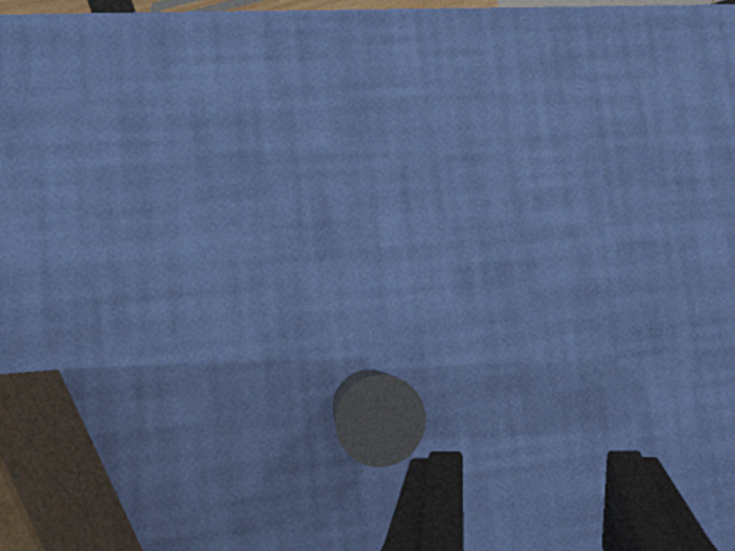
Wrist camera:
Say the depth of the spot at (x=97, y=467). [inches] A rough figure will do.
Maybe 7 in.
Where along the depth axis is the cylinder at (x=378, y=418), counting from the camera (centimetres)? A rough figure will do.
Looks like 16 cm.
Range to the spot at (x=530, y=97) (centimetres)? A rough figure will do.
Looks like 21 cm.
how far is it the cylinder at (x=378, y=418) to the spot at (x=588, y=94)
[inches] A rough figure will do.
~5 in
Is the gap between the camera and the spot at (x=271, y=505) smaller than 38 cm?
yes
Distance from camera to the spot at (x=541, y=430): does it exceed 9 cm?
yes
